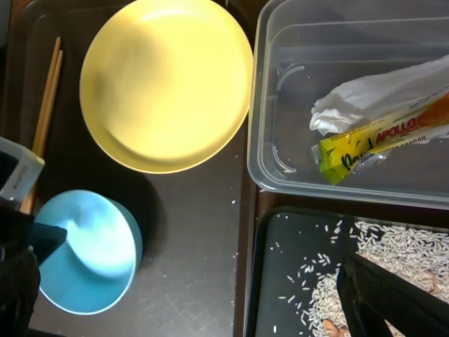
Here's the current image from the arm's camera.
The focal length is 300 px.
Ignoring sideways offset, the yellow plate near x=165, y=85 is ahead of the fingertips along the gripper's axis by 26.0 cm.
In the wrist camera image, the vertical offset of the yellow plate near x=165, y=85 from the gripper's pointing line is 1.6 cm up.
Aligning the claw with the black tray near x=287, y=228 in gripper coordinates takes 9.7 cm right and 10.3 cm down.
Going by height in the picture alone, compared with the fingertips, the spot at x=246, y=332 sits lower.
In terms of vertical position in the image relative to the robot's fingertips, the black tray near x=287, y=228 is further up.
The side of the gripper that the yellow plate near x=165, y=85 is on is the left.
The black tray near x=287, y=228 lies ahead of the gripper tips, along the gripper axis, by 16.8 cm.
